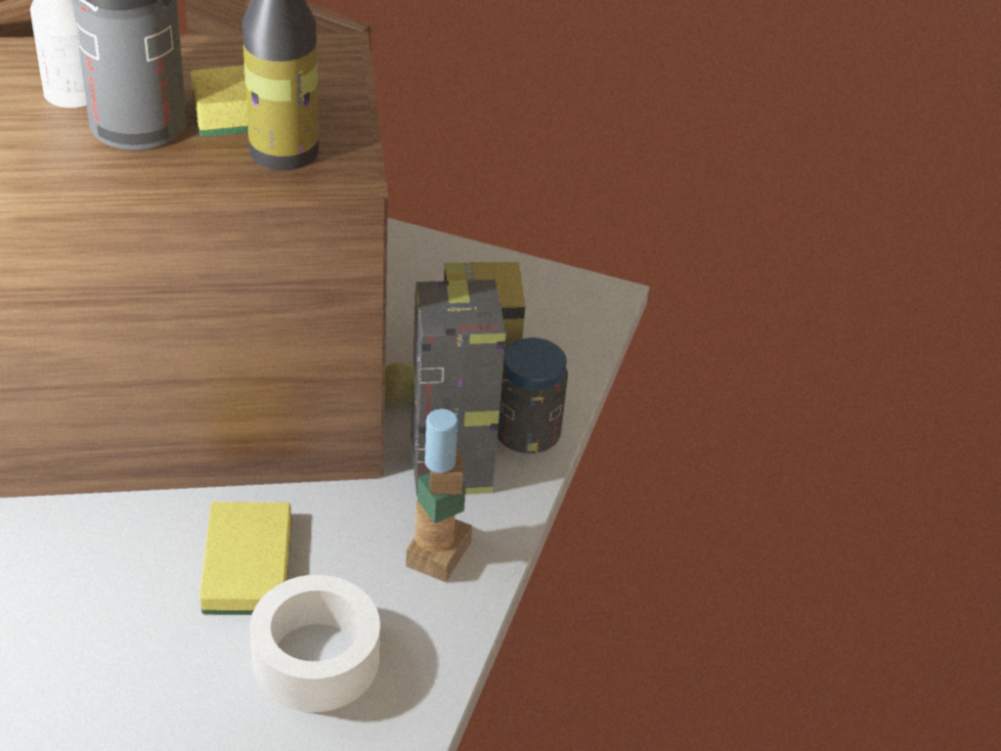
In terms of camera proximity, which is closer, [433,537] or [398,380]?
[433,537]

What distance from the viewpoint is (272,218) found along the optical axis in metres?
1.343

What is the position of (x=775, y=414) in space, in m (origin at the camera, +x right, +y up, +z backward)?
(0.469, -0.066, -2.772)

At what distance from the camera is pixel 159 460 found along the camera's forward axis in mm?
1523

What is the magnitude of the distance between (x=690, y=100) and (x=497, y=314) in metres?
2.108

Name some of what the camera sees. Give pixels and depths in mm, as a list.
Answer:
- sponge [243, 554]: 1467 mm

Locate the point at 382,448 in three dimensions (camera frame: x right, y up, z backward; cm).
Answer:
(-11.3, -7.0, -155.5)

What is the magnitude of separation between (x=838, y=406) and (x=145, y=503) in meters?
1.557

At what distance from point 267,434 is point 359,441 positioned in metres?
0.087

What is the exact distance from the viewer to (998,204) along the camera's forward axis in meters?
3.242

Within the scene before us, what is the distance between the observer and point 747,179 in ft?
10.674

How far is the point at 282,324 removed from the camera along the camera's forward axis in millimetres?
1425

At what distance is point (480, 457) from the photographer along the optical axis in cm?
153.6

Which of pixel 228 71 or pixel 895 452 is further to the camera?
pixel 895 452

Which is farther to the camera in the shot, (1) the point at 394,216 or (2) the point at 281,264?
(1) the point at 394,216

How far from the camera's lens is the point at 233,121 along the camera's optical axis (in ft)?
4.558

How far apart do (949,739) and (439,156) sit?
1.535m

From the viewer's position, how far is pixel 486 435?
1.516 m
